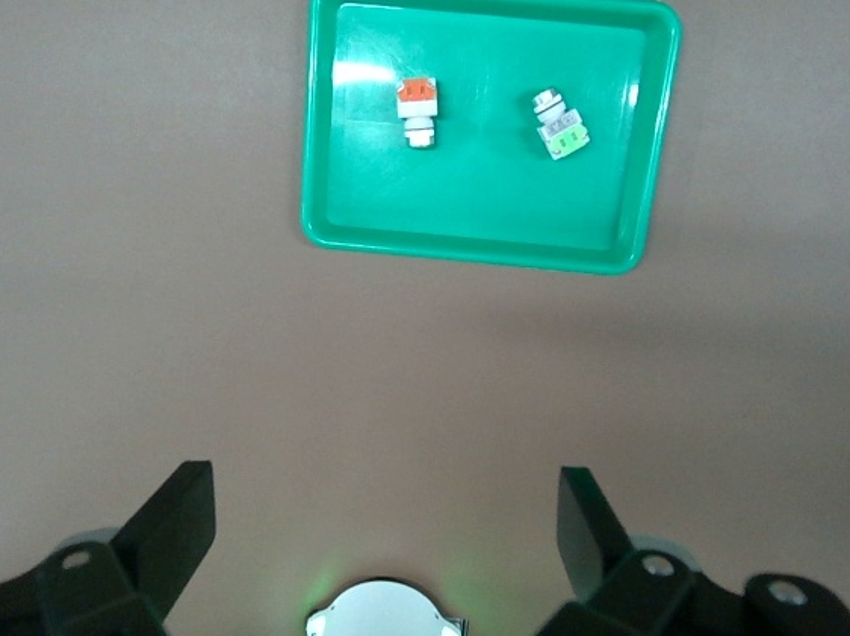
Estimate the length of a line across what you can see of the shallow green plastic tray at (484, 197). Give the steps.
True span ~ 33.5 cm
Edges: (307, 108), (661, 140)
Apparent span = sqrt((661 - 307)**2 + (140 - 108)**2) = 355 px
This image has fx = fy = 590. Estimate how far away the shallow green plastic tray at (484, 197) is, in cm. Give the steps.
Depth = focal length * true span / apparent span = 590 * 33.5 / 355 = 55.7 cm
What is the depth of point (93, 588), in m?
0.095
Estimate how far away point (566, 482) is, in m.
0.143
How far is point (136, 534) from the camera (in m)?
0.116
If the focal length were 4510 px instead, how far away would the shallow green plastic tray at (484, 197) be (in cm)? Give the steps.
Depth = focal length * true span / apparent span = 4510 * 33.5 / 355 = 425.6 cm
